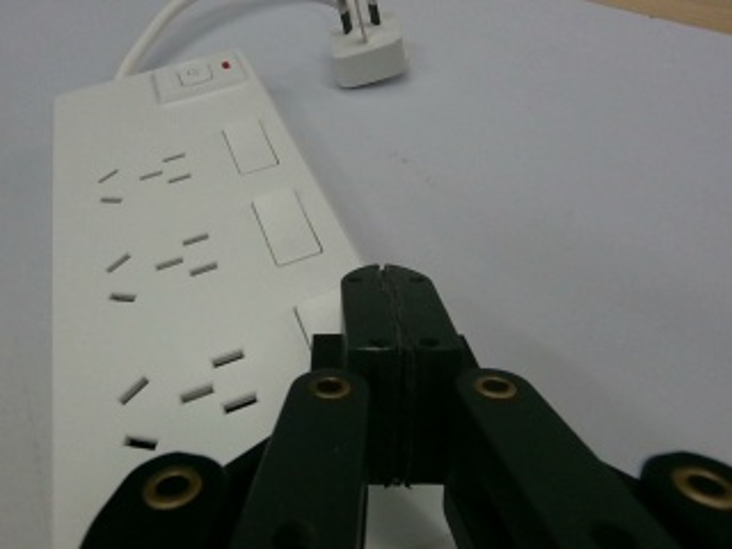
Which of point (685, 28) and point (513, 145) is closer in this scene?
point (513, 145)

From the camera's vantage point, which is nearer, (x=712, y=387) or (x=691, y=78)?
(x=712, y=387)

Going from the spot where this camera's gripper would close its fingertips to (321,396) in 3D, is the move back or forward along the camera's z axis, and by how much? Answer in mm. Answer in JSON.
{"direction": "back", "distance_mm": 43}

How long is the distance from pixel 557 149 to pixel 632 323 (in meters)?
0.08

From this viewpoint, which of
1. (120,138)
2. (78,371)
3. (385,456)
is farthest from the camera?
(120,138)

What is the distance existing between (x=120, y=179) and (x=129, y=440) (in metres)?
0.10

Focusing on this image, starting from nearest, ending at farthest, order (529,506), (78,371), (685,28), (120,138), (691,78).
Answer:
(529,506) < (78,371) < (120,138) < (691,78) < (685,28)

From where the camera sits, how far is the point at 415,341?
0.265 ft

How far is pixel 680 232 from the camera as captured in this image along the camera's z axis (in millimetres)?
172

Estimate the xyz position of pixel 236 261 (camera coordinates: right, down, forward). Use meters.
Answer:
(-0.037, -0.004, 0.138)

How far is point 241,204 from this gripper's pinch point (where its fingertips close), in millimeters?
65

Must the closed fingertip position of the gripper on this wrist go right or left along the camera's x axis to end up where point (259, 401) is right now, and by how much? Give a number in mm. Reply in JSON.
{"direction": "left", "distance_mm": 26}

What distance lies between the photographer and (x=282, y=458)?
5.7 cm

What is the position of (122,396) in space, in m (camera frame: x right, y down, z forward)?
(-0.057, 0.029, 0.114)

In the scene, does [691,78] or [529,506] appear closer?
[529,506]

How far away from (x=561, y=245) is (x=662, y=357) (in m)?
0.05

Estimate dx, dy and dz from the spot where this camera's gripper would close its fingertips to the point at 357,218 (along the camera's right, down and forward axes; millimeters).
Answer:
(-6, -27, 70)

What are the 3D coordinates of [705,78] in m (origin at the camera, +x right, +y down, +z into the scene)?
(0.152, -0.088, 0.231)

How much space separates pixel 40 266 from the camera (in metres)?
0.17

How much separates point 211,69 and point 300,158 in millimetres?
75

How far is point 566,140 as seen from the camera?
20.7 cm

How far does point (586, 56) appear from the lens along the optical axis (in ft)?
0.82

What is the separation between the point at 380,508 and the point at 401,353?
0.101 feet

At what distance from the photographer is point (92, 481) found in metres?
0.10

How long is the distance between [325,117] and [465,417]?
0.602 feet

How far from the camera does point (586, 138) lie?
0.21 m

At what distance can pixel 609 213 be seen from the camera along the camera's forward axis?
179 mm
